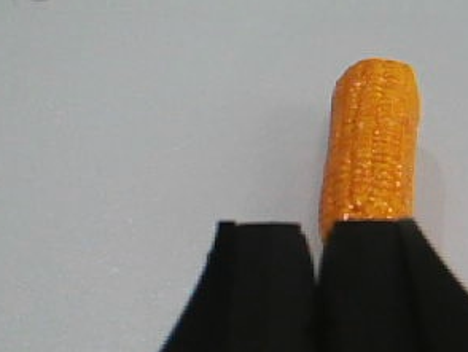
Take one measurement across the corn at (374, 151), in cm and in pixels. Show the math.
Physical size ≈ 3.9 cm
Edge pixels: (328, 148), (416, 154)
Size in the image = sqrt((416 - 328)^2 + (154 - 148)^2) = 88 px
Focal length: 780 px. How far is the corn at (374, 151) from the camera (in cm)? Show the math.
Distance from the camera = focal length * physical size / size in the image = 780 * 3.9 / 88 = 34.6 cm
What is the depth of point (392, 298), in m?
0.095
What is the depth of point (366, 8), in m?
0.542
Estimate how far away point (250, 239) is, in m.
0.109
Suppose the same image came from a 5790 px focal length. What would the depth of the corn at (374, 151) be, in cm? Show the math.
Distance from the camera = focal length * physical size / size in the image = 5790 * 3.9 / 88 = 256.6 cm
